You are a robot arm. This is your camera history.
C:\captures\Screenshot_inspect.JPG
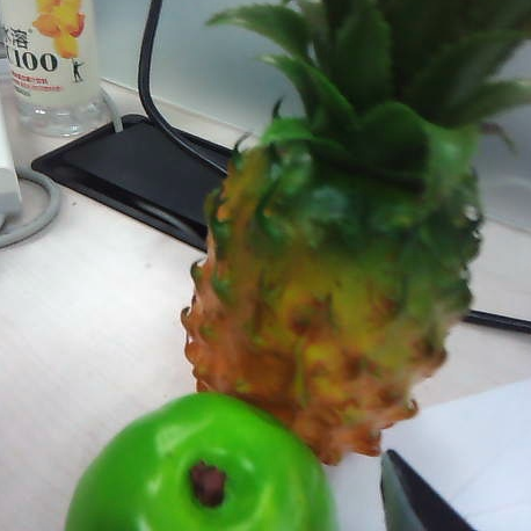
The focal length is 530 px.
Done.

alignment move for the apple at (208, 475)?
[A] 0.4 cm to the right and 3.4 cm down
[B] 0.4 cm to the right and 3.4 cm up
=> [A]
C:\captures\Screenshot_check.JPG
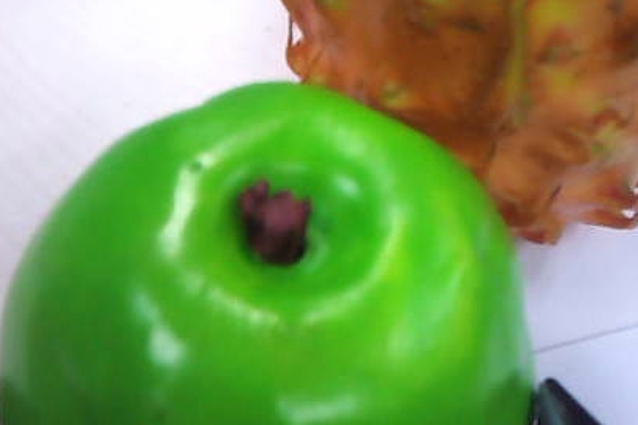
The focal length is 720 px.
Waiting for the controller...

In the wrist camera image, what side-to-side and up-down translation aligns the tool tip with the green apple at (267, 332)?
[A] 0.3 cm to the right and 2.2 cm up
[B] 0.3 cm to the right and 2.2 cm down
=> [A]
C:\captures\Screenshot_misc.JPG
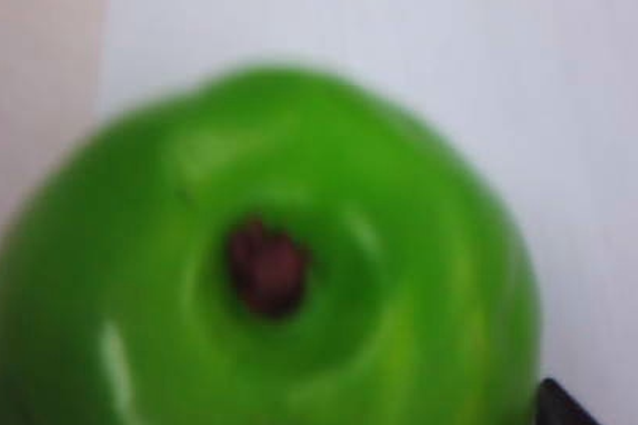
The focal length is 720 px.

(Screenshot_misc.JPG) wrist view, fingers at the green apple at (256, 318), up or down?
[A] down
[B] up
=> [B]
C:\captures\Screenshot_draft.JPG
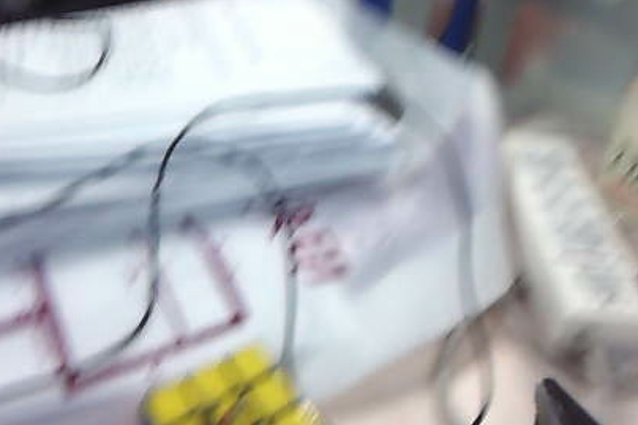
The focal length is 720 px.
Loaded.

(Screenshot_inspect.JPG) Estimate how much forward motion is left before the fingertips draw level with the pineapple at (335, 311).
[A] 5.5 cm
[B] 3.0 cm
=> [A]
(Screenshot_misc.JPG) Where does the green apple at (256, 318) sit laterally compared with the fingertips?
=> 0.2 cm to the right
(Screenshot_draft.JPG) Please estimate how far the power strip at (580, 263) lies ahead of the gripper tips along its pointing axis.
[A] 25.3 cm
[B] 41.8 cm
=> [A]
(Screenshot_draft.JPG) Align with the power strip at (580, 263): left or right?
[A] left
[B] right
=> [B]
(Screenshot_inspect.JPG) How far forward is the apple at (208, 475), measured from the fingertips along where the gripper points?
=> 2.0 cm
